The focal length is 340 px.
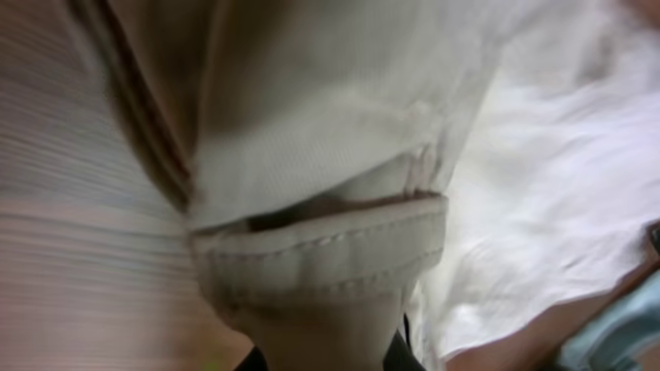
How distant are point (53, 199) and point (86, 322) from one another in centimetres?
8.7

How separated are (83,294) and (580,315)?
2.154ft

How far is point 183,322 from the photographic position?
21.8 centimetres

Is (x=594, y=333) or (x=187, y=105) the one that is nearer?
(x=187, y=105)

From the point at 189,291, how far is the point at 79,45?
143 millimetres

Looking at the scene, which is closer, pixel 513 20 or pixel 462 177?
pixel 513 20

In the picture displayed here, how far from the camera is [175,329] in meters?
0.22

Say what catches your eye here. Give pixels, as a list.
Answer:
- shorts [321,257]

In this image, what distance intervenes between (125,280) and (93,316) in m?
0.03

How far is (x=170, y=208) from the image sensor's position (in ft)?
0.55

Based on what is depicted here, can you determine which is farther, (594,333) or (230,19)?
(594,333)

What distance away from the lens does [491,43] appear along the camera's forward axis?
0.18 metres

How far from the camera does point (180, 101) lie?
0.439 ft

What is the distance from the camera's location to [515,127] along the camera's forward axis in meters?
0.22

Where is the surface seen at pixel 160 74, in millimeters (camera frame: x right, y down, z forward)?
(-66, -43, 128)

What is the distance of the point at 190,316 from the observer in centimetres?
21.7

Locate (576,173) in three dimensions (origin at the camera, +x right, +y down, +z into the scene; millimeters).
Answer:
(203, -10, 274)

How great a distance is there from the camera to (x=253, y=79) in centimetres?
12.9
